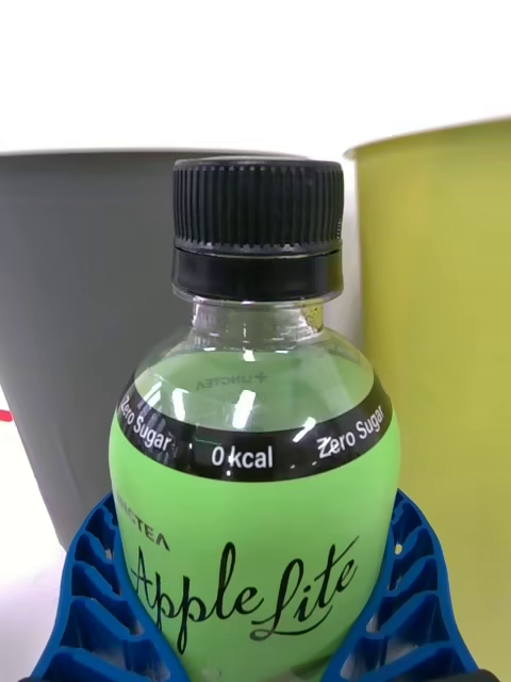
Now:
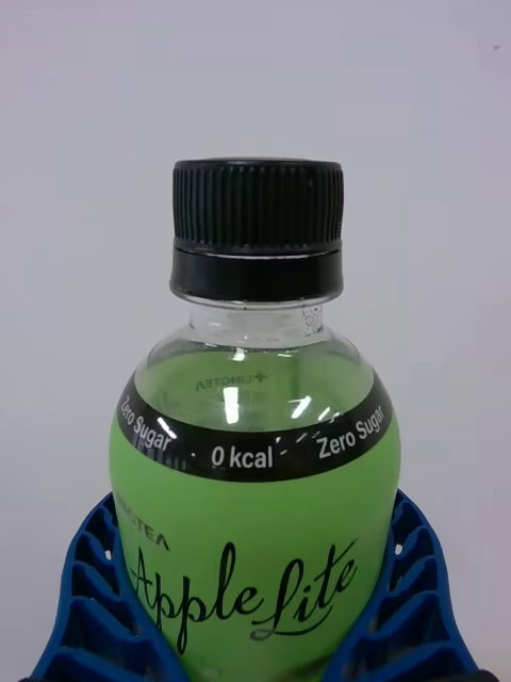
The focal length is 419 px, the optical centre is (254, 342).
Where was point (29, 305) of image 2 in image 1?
out of view
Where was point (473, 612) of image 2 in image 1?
out of view
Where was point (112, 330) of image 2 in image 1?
out of view
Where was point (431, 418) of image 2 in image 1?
out of view
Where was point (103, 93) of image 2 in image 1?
out of view
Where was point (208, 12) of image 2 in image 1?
out of view
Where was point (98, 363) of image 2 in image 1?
out of view
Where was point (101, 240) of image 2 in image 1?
out of view
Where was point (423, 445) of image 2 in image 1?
out of view
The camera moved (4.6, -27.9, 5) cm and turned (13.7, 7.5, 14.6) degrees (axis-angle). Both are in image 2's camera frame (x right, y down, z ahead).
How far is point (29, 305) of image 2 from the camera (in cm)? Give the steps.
Match in image 1: out of view, so can't triangulate
Depth by eye: about 23.2 cm
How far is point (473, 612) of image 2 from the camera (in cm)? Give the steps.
Match in image 1: out of view, so can't triangulate
Depth by eye: about 22.7 cm
